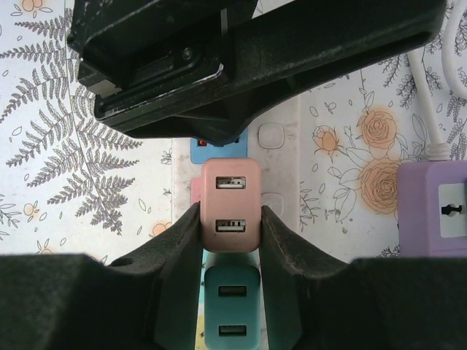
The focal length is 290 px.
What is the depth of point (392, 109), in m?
0.21
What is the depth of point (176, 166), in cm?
16.8
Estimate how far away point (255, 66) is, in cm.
7.8
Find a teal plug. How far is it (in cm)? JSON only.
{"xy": [231, 306], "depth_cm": 12.5}
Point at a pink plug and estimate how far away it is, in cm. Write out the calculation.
Position in the image: (230, 197)
Edge pixels: (230, 158), (230, 251)
Apparent span = 251 - 158 = 93 px
Real span ≈ 3.9 cm
Depth = focal length * real span / apparent span = 290 * 3.9 / 93 = 12.2 cm
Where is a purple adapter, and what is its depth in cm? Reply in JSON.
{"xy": [438, 211], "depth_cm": 17.8}
